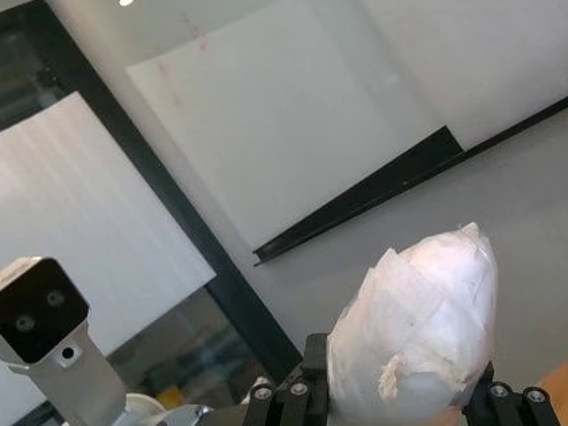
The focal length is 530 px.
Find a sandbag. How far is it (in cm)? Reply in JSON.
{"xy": [421, 307], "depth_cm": 13.3}
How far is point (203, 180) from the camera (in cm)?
192.5
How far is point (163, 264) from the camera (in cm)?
219.1
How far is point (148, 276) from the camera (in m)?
2.166
